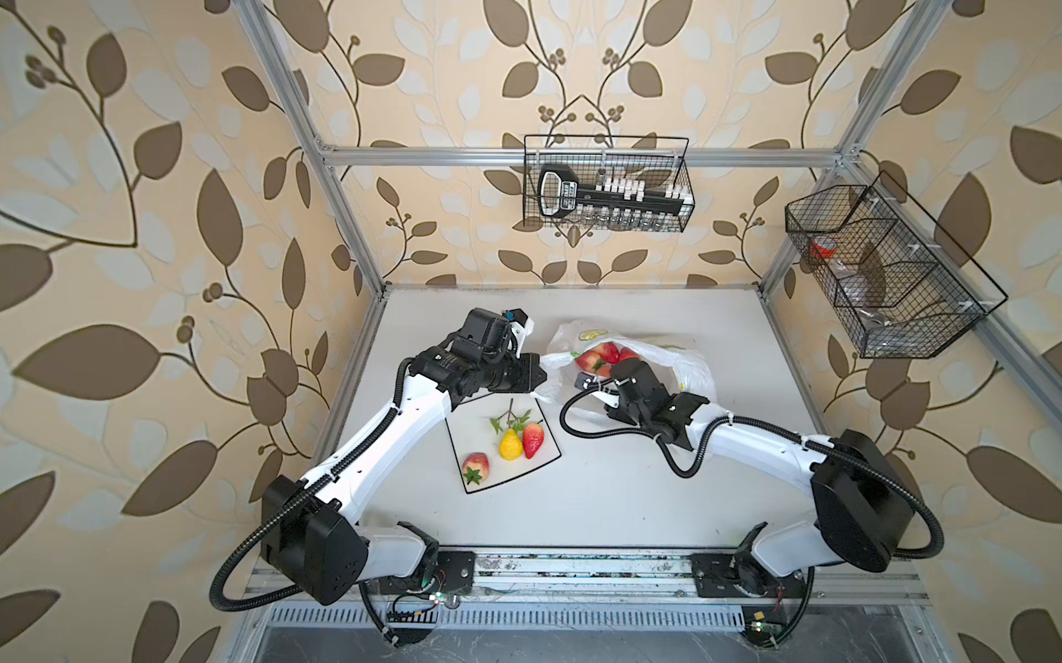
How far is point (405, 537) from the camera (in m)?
0.62
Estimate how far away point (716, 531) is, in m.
0.80
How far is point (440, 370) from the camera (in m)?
0.55
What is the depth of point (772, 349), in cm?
109.7
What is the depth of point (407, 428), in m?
0.48
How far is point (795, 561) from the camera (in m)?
0.58
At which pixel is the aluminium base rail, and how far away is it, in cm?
(510, 589), 74.0 cm
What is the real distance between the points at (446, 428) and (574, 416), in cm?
31.3
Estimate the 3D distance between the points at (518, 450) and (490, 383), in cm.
27.3
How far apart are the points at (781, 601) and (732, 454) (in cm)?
39.4
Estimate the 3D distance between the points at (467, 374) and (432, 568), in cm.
36.7
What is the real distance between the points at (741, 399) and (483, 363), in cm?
68.7
